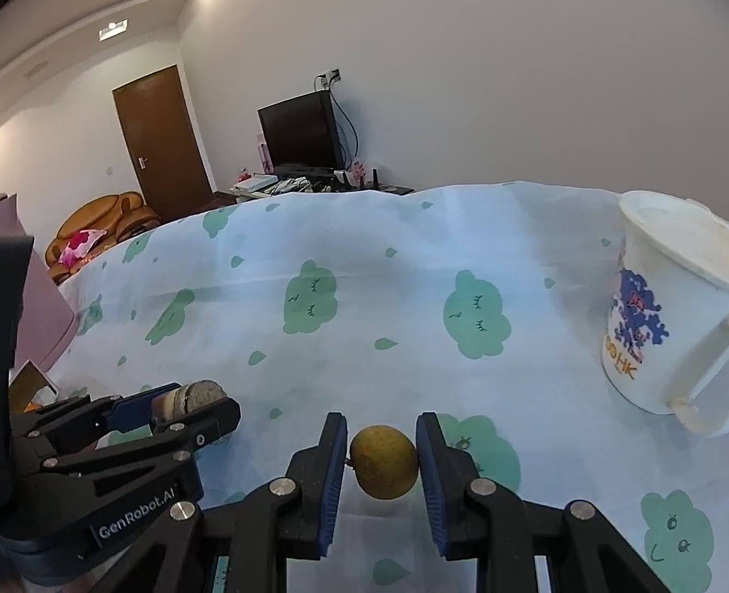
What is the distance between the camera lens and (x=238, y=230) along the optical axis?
0.951ft

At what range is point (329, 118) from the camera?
1.485 metres

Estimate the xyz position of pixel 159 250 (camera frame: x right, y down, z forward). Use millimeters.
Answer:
(-225, -57, 316)

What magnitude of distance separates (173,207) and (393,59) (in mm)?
3588

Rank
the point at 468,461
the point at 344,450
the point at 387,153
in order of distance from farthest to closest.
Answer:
the point at 387,153 → the point at 344,450 → the point at 468,461

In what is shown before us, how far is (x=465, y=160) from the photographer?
1.199 metres

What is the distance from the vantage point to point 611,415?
0.430ft

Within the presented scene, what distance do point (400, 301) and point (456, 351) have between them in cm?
5.9

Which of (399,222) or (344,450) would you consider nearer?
(344,450)

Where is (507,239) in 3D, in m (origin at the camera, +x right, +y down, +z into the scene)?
(0.101, -0.043, 0.221)

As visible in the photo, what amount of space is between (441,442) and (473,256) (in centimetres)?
16.0

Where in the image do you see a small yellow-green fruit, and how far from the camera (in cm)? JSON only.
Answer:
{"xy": [382, 462], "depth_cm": 9.9}

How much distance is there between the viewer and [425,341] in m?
0.202

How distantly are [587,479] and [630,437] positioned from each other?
0.037 metres

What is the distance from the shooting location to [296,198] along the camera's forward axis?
28.5 cm

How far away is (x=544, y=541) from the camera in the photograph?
53 mm

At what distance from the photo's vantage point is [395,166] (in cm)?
149.6

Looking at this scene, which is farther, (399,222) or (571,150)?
(571,150)
